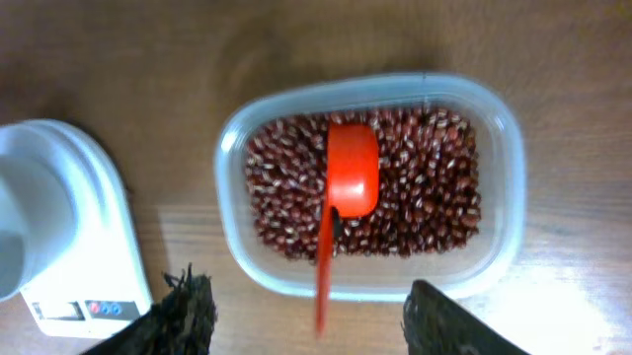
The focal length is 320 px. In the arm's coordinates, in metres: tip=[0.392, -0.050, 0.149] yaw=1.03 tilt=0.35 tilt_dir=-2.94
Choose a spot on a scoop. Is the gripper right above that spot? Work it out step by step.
Scoop: pixel (352, 185)
Spot straight below the gripper: (352, 212)
Error right in the image ≈ 0.000 m
Error up in the image ≈ 0.017 m
Image right, in the arm's axes = (cos(yaw), sin(yaw)) = (cos(1.03), sin(1.03)) = (0.515, 0.857)
Image up, in the arm's axes = (-sin(yaw), cos(yaw)) = (-0.857, 0.515)
Move = error right × image right + error up × image up = 0.000 × (0.515, 0.857) + 0.017 × (-0.857, 0.515) = (-0.015, 0.009) m
New position = tip + move = (0.392, -0.050) + (-0.015, 0.009) = (0.377, -0.041) m
Distance to move = √((-0.015)² + 0.009²) = 0.017 m
Lined up (within 0.02 m)? 0.017 < 0.02, so yes
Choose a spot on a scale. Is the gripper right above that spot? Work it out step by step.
Scale: pixel (89, 296)
Spot straight below the gripper: (352, 212)
Error right in the image ≈ -0.264 m
Error up in the image ≈ -0.120 m
Image right, in the arm's axes = (cos(yaw), sin(yaw)) = (cos(1.03), sin(1.03)) = (0.515, 0.857)
Image up, in the arm's axes = (-sin(yaw), cos(yaw)) = (-0.857, 0.515)
Move = error right × image right + error up × image up = -0.264 × (0.515, 0.857) + (-0.120) × (-0.857, 0.515) = (-0.033, -0.288) m
New position = tip + move = (0.392, -0.050) + (-0.033, -0.288) = (0.359, -0.338) m
Distance to move = √((-0.033)² + (-0.288)²) = 0.290 m
Lined up (within 0.02 m)? 0.290 ≥ 0.02, so no
